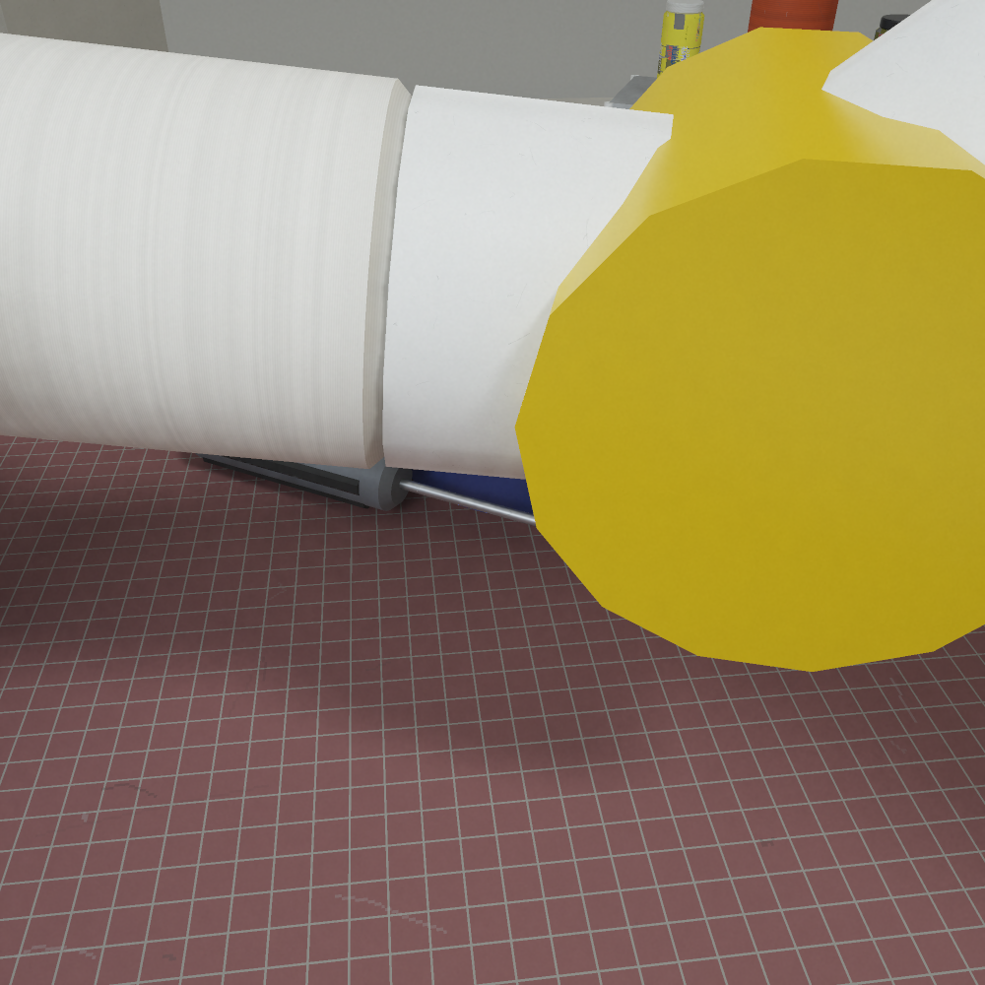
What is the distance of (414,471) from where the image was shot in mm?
315

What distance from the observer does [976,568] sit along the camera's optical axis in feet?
0.454

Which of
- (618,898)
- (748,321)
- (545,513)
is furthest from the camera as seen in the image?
(618,898)

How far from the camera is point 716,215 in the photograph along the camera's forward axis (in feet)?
0.378

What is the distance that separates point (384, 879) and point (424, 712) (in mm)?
46

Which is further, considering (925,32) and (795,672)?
(795,672)

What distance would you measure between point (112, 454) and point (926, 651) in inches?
10.86

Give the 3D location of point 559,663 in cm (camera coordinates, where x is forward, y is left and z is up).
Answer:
(24.9, -1.8, -4.6)

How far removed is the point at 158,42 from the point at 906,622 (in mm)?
5829

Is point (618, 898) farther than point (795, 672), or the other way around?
point (795, 672)

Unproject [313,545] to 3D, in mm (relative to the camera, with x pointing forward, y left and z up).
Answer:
(289, 56, -16)

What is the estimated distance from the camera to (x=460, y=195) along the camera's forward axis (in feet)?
0.442

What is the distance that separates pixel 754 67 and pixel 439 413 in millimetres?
81

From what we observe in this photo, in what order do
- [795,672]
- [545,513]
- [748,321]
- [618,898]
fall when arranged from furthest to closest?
[795,672], [618,898], [545,513], [748,321]

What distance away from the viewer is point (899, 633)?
0.148m

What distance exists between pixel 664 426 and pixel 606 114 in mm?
55

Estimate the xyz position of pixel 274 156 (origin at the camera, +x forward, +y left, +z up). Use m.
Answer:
(0.133, 0.031, 0.048)

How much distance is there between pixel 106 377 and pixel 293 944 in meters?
0.119

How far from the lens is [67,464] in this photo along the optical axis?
0.324 m

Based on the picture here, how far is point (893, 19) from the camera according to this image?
143.2 centimetres

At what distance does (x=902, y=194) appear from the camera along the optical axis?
110mm

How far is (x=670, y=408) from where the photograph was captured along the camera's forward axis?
132 millimetres
